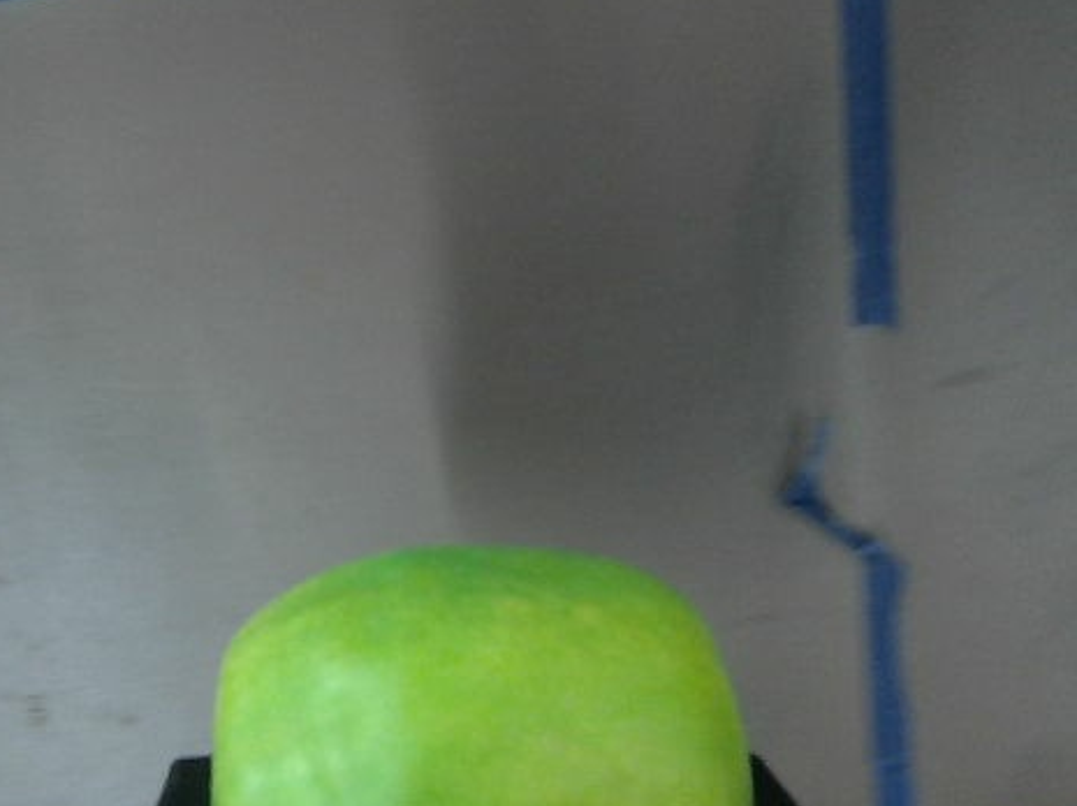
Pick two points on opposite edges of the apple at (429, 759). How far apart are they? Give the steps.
Physical size ~ 6.7 cm
Opposite edges: (214, 759), (746, 759)
Size in pixels = 746 - 214 = 532 px
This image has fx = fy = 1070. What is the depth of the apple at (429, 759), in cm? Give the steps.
Depth = focal length * physical size / size in pixels = 1070 * 6.7 / 532 = 13.5 cm
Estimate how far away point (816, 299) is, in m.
0.241
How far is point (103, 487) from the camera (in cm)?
24.9
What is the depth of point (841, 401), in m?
0.246
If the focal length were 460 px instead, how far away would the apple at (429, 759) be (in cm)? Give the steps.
Depth = focal length * physical size / size in pixels = 460 * 6.7 / 532 = 5.8 cm
